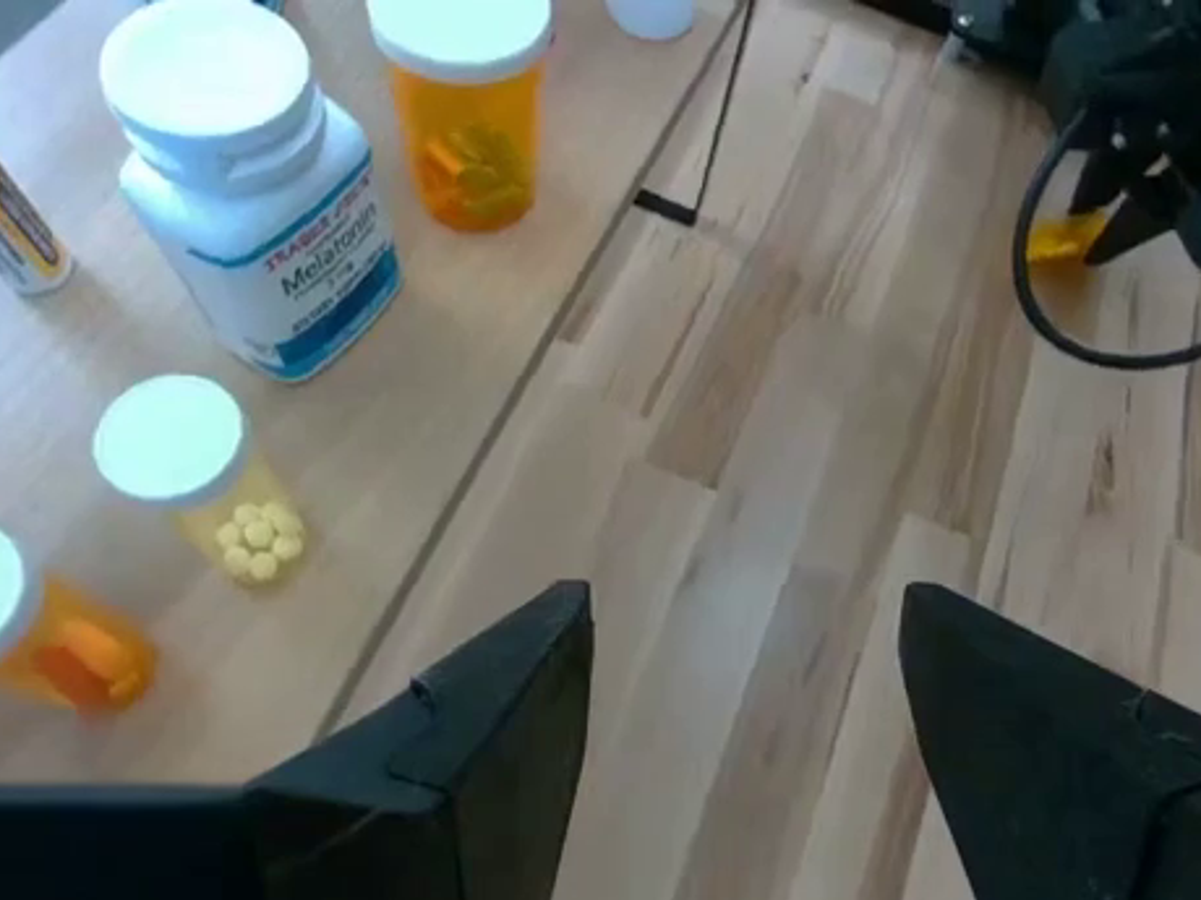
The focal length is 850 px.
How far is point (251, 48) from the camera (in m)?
0.175
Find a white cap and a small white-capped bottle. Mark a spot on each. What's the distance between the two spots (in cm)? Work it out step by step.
White cap: pixel (168, 444), depth ≈ 16.0 cm
Small white-capped bottle: pixel (249, 186), depth ≈ 17.6 cm
Difference in the image plane ≈ 5.5 cm
Depth difference = 17.6 - 16.0 = 1.6 cm
Total distance = sqrt(difference in the image plane^2 + depth difference^2) = sqrt(5.5^2 + 1.6^2) = 5.7 cm
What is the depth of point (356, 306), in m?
0.229
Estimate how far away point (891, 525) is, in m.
0.410
